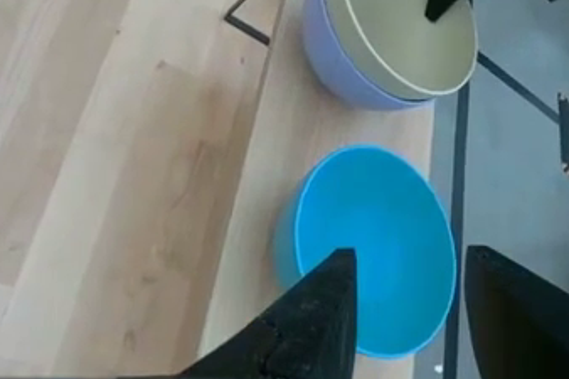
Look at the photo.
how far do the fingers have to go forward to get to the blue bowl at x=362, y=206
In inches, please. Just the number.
12.0
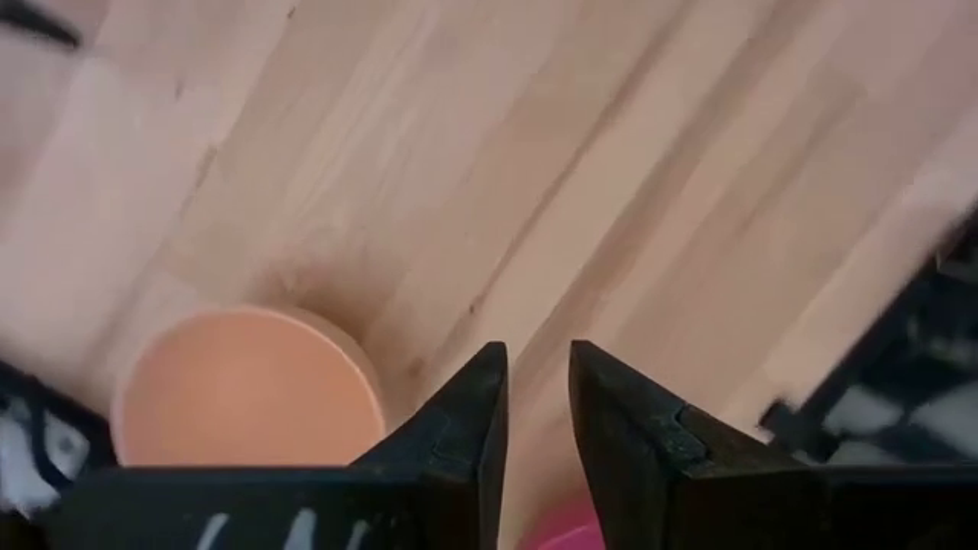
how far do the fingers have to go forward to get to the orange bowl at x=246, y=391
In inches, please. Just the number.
7.7
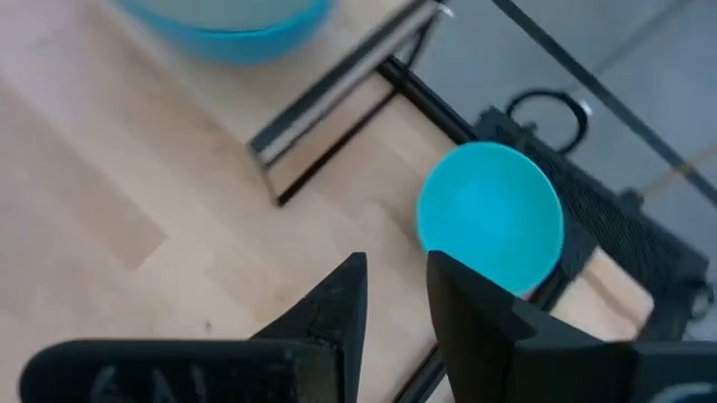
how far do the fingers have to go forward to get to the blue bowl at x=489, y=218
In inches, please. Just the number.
10.8
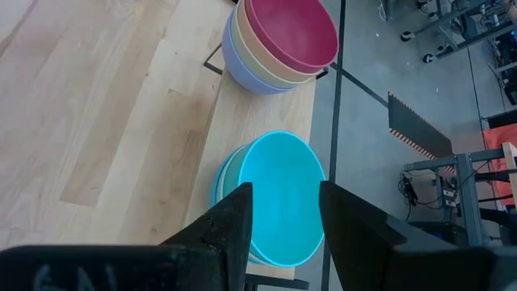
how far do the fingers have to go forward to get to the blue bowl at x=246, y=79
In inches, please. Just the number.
11.7
